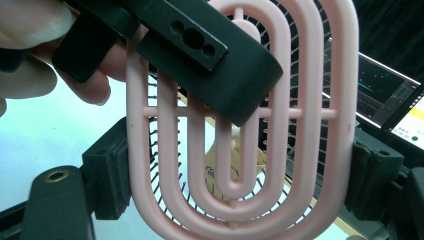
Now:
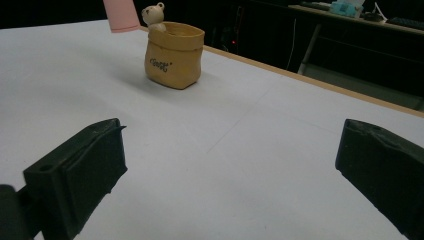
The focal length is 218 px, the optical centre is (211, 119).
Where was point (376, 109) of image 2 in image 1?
out of view
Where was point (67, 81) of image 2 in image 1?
hidden
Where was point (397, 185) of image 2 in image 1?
on the gripper
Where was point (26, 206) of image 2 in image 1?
on the gripper
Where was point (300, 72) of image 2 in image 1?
hidden
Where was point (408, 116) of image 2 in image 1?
out of view
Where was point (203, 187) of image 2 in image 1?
out of view
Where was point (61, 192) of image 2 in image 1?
on the gripper
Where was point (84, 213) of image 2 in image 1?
on the gripper
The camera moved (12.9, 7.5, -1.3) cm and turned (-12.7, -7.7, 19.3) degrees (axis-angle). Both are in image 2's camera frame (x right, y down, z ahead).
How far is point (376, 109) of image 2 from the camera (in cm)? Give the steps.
In image 1: out of view, so can't triangulate
Depth ~ 34.3 cm
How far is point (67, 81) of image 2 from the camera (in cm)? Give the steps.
In image 1: hidden, so can't triangulate
Depth ~ 29.3 cm
